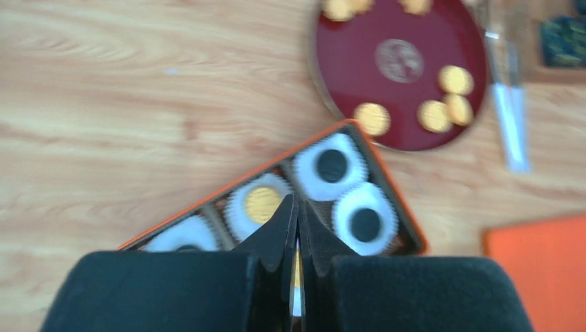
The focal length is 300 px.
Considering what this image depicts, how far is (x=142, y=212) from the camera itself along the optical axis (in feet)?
1.181

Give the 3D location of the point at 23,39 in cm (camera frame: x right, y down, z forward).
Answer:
(-32.9, -15.5, 35.4)

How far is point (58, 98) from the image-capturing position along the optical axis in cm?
35.5

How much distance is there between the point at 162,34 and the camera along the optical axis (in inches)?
15.31

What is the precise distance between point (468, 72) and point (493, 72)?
0.051 meters

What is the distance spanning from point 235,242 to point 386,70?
33.3cm

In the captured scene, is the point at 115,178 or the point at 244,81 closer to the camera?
the point at 115,178

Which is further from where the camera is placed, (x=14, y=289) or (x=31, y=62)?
(x=31, y=62)

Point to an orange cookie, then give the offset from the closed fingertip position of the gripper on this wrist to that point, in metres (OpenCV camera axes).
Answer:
[259, 202], offset (-0.048, 0.023, 0.227)

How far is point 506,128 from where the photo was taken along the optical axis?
0.491 meters

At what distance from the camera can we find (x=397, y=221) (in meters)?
0.403

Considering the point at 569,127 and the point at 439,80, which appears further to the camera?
the point at 569,127

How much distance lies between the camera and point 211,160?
38.3 centimetres

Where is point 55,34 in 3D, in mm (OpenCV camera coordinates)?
(-298, -166, 362)

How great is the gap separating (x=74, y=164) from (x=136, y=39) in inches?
6.84

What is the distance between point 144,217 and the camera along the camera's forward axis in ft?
1.181

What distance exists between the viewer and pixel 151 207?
36.3 cm

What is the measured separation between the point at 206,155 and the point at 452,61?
41.4 cm
